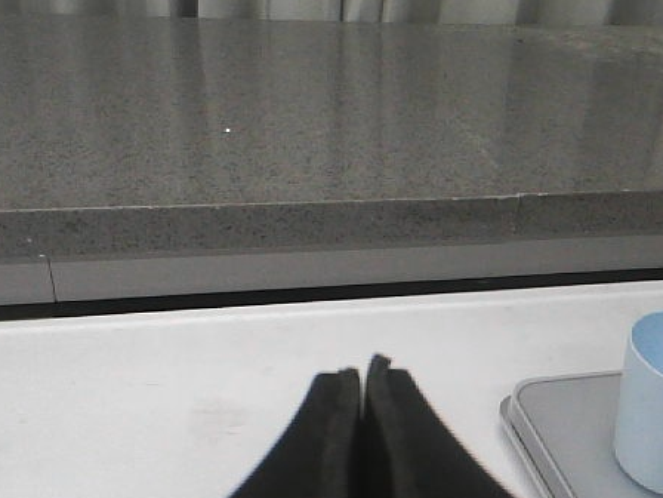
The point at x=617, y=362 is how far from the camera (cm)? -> 55.8 centimeters.
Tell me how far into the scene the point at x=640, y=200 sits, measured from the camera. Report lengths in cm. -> 61.5 centimeters.
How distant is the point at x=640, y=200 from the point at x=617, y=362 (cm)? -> 14.8 centimeters.
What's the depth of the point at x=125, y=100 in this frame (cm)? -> 74.9 centimeters.
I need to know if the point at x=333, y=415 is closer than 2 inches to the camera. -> Nope.
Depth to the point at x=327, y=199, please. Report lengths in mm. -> 570 millimeters.
